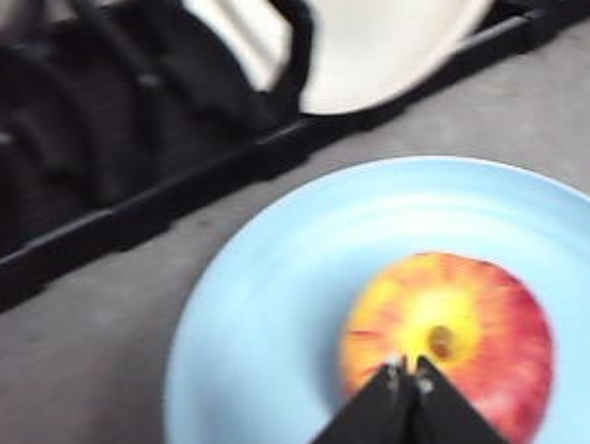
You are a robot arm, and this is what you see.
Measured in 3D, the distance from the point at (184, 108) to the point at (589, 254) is 183 mm.
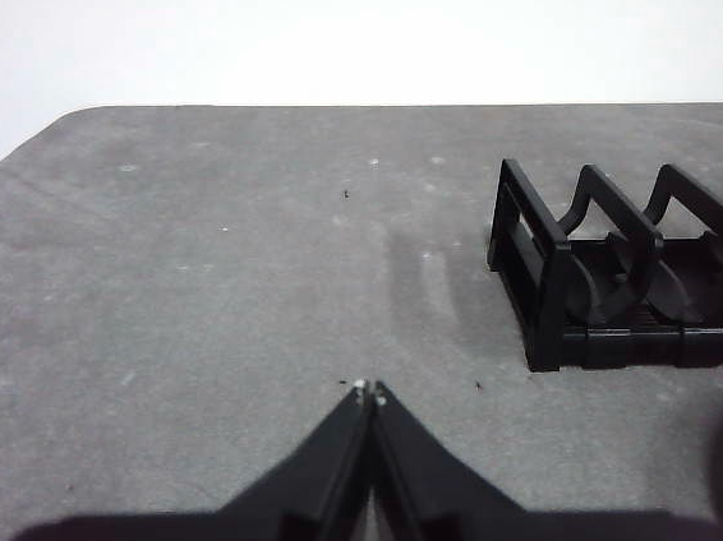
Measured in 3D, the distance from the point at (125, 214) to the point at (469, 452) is 343 mm.
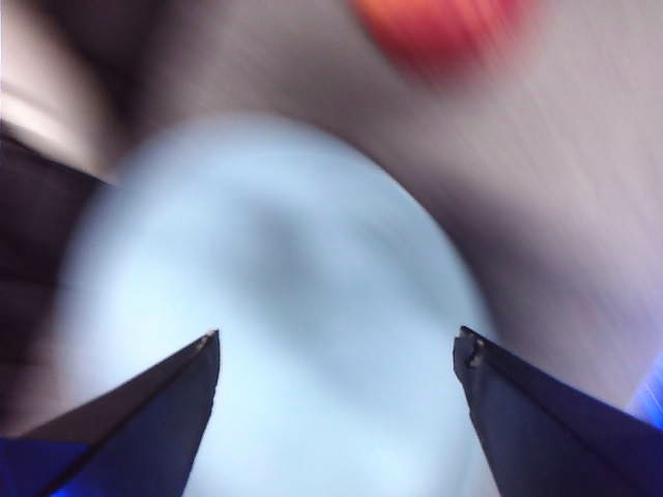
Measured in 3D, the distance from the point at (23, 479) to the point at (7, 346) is 286 mm.
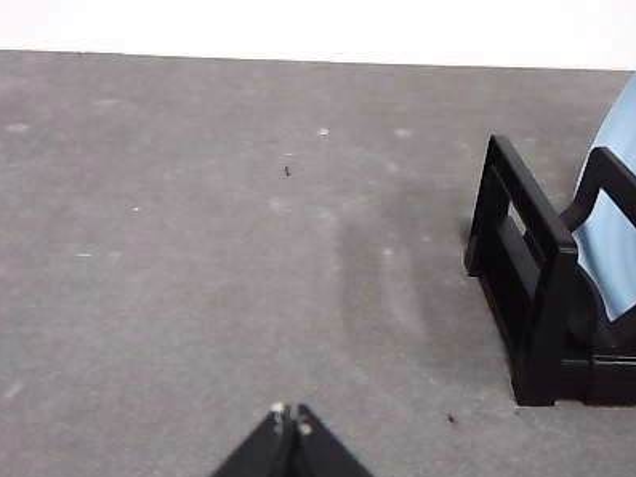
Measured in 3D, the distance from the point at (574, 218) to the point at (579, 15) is 442 mm.
